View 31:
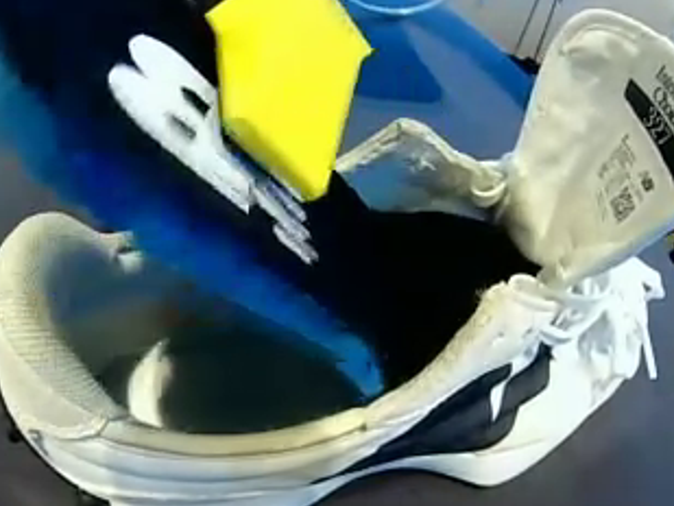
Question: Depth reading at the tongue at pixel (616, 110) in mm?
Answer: approximately 122 mm

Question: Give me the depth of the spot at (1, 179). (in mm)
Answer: approximately 248 mm

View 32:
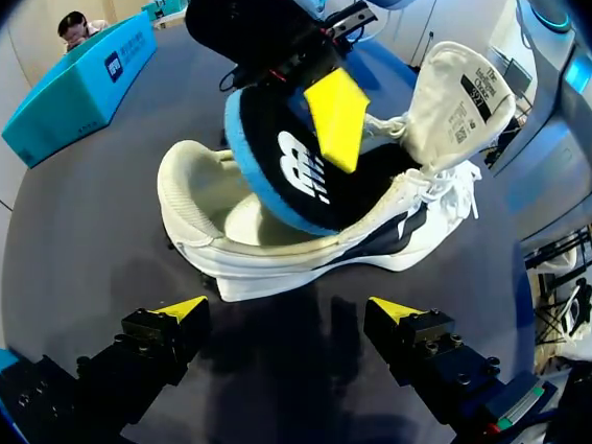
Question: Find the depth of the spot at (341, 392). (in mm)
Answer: approximately 144 mm

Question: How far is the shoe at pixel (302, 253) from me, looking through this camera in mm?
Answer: approximately 107 mm

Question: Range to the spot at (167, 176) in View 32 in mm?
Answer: approximately 75 mm

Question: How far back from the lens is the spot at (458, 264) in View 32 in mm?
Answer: approximately 199 mm

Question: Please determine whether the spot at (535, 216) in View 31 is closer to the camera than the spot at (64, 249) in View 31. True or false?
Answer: false

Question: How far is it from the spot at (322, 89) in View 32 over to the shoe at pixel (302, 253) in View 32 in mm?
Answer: approximately 76 mm

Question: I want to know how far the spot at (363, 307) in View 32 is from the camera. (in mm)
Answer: approximately 176 mm

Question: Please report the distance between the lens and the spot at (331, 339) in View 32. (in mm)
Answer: approximately 164 mm

